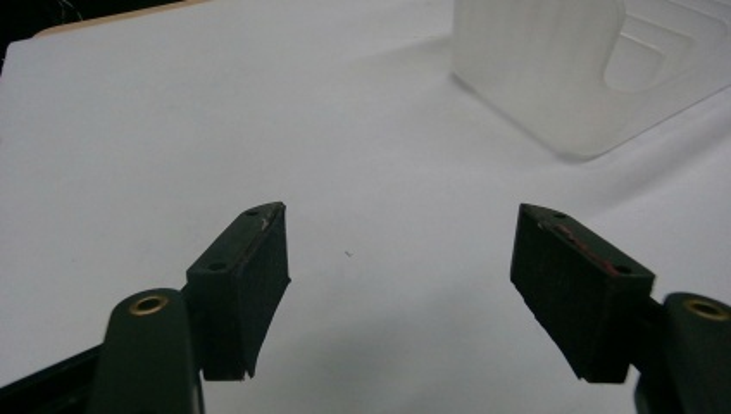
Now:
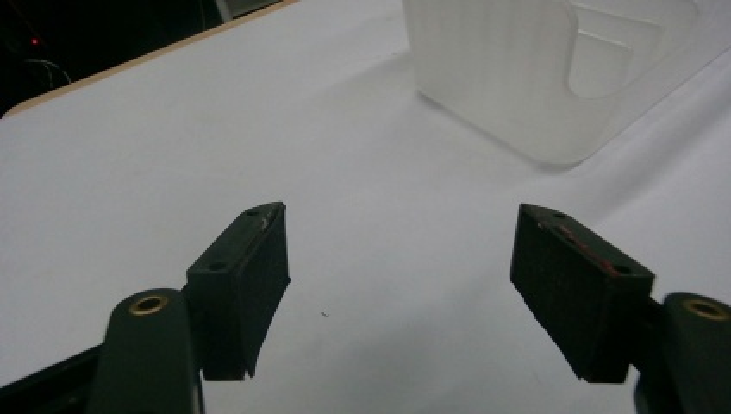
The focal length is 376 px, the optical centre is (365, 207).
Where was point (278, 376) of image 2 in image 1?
[301, 303]
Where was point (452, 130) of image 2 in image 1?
[480, 112]
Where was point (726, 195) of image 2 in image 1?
[725, 203]
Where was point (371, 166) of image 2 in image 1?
[401, 134]
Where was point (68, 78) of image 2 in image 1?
[80, 16]
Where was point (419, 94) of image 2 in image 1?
[452, 76]
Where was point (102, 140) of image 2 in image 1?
[137, 74]
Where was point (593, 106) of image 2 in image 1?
[622, 102]
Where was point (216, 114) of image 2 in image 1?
[253, 66]
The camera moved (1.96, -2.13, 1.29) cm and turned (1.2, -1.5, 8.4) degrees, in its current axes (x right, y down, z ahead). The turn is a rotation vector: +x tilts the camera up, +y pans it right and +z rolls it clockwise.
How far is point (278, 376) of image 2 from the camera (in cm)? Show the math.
Same point in image 1: (301, 303)
Lens distortion: small
Corrected for the turn = (301, 303) rotated by (-1.2, 1.5, -8.4) degrees = (326, 319)
Parallax in y = 319 - 376 = -57 px
Pixels from centre = 319 - 207 = 112 px
Depth = (focal length · move down - pixels from centre · move ahead) / parallax = (376 · (-2.13) - 112 · 1.29) / (-57) = (-800.88 - 144.48) / (-57) = -945.36 / (-57) = 16.6 cm
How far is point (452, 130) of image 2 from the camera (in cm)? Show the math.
Same point in image 1: (480, 112)
Lens distortion: small
Corrected for the turn = (480, 112) rotated by (-1.2, 1.5, -8.4) degrees = (476, 103)
Parallax in y = 103 - 130 = -27 px
Pixels from centre = 103 - 207 = -104 px
Depth = (focal length · move down - pixels from centre · move ahead) / parallax = (376 · (-2.13) - (-104) · 1.29) / (-27) = (-800.88 - (-134.16)) / (-27) = -666.72 / (-27) = 24.7 cm
